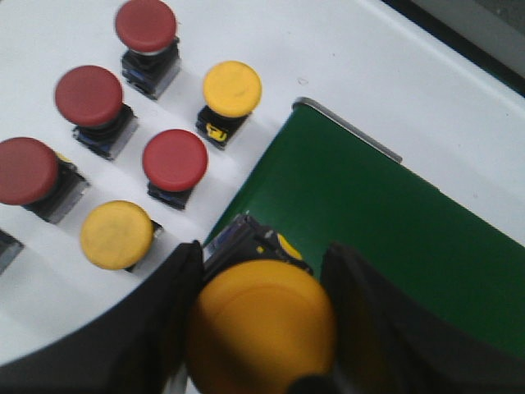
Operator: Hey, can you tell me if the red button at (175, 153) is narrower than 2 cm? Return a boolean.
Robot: False
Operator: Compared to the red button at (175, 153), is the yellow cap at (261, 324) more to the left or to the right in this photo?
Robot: Right.
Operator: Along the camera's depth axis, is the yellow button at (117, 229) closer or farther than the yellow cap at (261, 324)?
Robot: Farther.
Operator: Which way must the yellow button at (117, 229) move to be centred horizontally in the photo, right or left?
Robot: Right.
